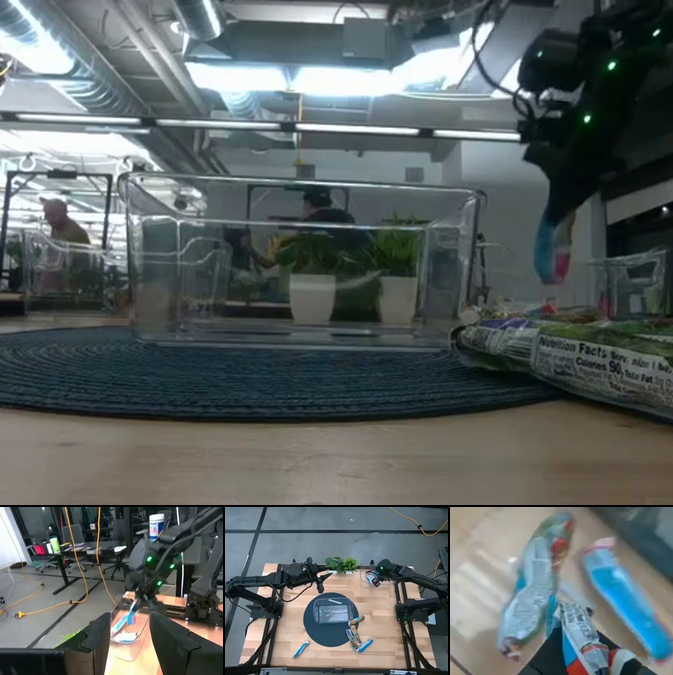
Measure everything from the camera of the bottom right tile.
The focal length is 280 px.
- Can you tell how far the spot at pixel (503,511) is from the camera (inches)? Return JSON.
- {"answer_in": 10.3}
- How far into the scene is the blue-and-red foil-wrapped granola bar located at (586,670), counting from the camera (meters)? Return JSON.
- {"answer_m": 0.080}
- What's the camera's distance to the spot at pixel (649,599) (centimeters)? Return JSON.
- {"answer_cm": 27.7}
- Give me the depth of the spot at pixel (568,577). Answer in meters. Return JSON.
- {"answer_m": 0.263}
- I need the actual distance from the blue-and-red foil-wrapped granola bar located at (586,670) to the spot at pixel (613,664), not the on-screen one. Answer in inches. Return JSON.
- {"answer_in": 0.4}
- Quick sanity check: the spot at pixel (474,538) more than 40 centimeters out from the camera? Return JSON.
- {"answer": false}
